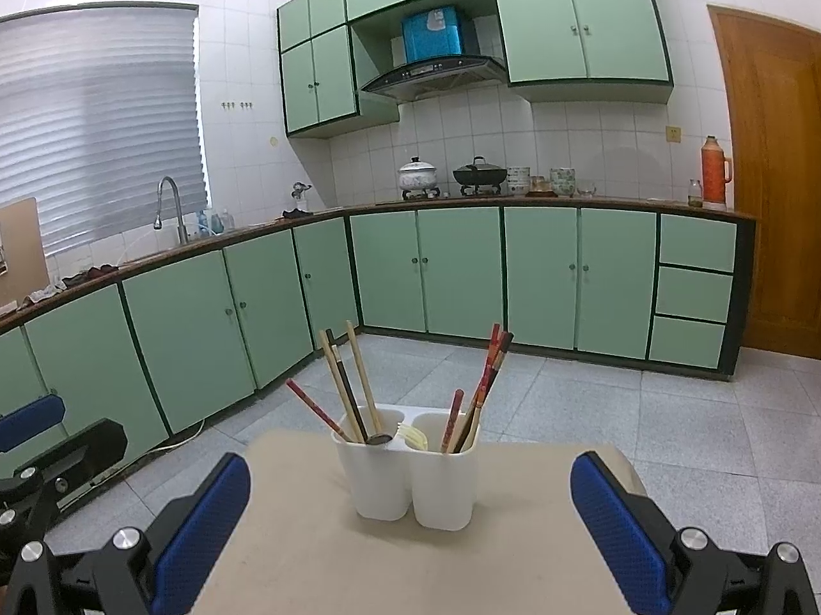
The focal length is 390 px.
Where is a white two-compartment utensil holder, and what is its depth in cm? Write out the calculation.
Position in the image: (394, 474)
Opposite edges: (340, 461), (477, 472)
Size in the image = √((477 - 340)² + (472 - 461)²) = 137 px
Physical size ≈ 14.5 cm
Distance = focal length × physical size / size in the image = 390 × 14.5 / 137 = 41.3 cm
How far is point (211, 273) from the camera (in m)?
1.483
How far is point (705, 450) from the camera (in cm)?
107.9
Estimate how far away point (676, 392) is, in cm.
143.7
